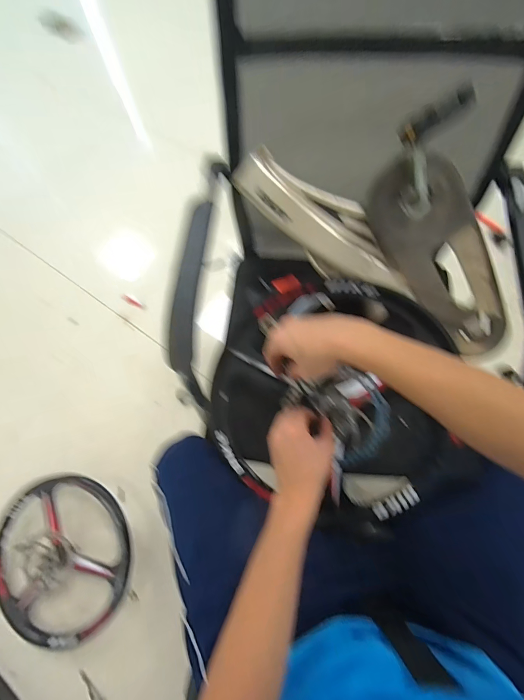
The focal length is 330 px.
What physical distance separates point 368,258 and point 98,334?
100.5 centimetres

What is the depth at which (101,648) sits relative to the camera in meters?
0.872

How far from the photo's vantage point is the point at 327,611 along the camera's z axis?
20.13 inches

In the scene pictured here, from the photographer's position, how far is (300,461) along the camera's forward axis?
16.50 inches

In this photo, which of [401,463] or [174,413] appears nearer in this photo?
[401,463]

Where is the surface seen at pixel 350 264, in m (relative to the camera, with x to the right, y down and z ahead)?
(0.150, -0.145, 0.568)

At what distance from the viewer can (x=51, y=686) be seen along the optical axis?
83.2 cm

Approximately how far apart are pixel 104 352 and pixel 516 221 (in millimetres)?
1159

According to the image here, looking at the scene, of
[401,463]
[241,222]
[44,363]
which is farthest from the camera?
[44,363]

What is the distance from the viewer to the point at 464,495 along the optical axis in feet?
1.705

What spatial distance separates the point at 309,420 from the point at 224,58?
1.695ft

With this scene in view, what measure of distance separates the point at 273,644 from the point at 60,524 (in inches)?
33.04

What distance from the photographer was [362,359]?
0.344 metres

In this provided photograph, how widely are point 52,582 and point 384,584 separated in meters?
0.836

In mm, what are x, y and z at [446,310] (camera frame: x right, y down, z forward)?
(303, -65, 550)

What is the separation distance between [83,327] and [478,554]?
1.271m

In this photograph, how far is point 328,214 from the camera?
55.8cm

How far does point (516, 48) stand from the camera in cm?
43.9

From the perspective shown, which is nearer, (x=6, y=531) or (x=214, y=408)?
(x=214, y=408)

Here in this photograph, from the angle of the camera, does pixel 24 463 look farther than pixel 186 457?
Yes

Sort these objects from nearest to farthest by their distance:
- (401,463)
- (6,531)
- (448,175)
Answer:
1. (448,175)
2. (401,463)
3. (6,531)

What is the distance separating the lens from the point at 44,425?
1.076 m

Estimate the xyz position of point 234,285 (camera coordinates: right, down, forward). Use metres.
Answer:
(-0.062, -0.146, 0.759)
